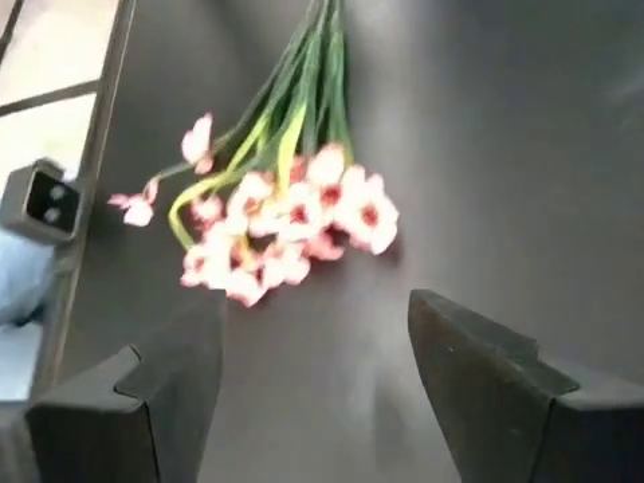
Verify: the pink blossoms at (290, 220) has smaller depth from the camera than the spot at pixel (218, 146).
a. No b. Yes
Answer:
b.
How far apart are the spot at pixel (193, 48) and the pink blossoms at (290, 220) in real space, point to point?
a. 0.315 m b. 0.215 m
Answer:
b.
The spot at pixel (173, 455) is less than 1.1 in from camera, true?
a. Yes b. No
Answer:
b.
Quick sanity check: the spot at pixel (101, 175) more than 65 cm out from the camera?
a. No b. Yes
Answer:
a.
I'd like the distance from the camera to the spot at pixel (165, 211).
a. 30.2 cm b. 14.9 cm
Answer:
a.
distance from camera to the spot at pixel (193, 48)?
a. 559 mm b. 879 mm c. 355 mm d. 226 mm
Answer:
c.
